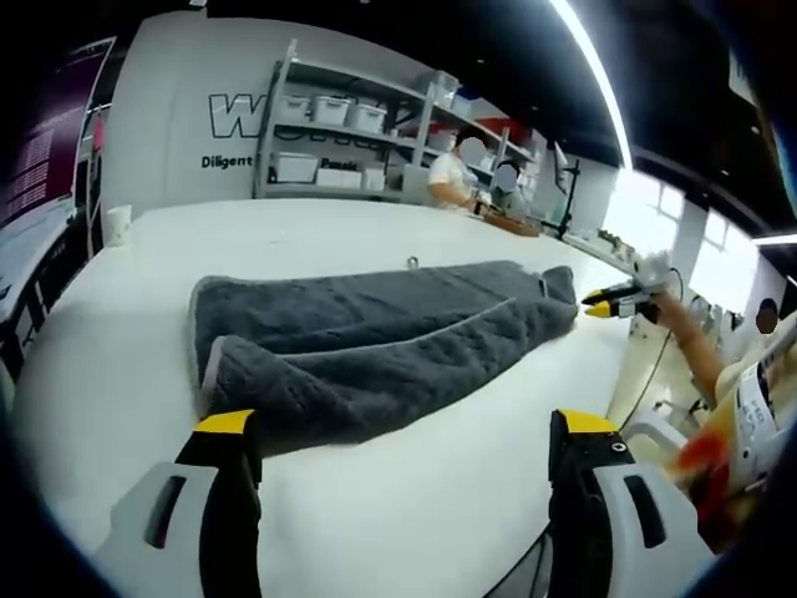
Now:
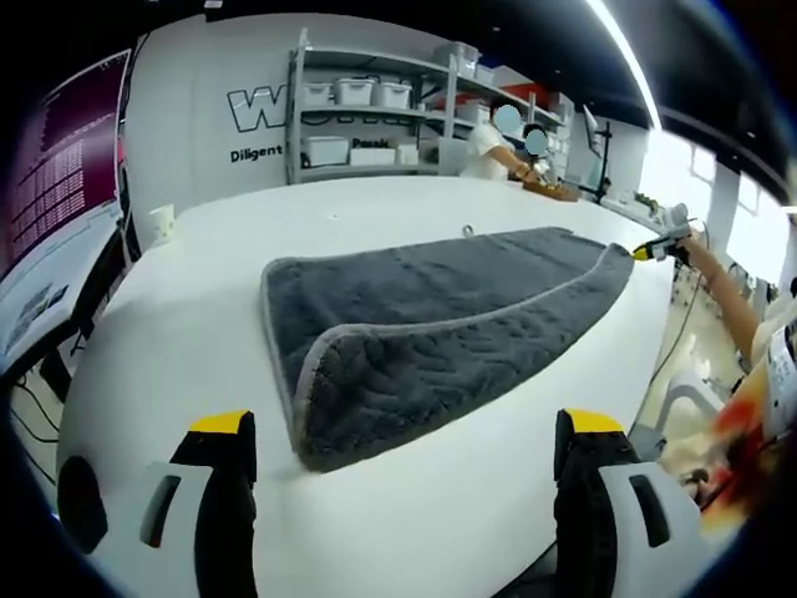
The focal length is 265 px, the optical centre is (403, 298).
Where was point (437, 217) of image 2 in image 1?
[385, 246]
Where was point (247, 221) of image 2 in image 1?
[199, 232]
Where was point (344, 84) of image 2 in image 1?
[322, 101]
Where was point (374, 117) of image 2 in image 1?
[346, 138]
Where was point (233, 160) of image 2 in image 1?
[203, 165]
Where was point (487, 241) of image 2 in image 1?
[431, 274]
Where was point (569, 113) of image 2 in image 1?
[541, 150]
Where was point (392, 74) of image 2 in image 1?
[371, 96]
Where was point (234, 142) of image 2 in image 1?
[207, 147]
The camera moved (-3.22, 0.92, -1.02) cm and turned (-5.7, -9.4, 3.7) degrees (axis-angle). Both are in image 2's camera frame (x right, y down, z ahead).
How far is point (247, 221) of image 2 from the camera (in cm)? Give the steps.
Same point in image 1: (199, 232)
Lens distortion: too large to triangulate
Estimated depth ≈ 53.1 cm
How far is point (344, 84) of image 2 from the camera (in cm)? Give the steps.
Same point in image 1: (322, 101)
Lens distortion: too large to triangulate
Estimated depth ≈ 157.8 cm
